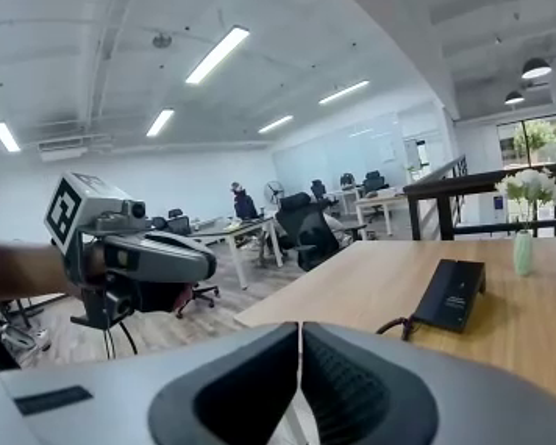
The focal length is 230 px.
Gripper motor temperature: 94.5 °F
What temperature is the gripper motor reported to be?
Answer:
The gripper motor is at 94.5 °F.
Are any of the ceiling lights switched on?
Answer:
Yes, several are lit.
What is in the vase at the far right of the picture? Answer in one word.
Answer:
Flowers
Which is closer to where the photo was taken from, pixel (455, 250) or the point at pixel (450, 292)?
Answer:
The point at pixel (450, 292), it seems.
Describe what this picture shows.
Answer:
A bright open-plan office with desks and black chairs, seen past dark gripper fingers, with a black device and a vase of white flowers on a wooden table and another gripper device held up at the left.
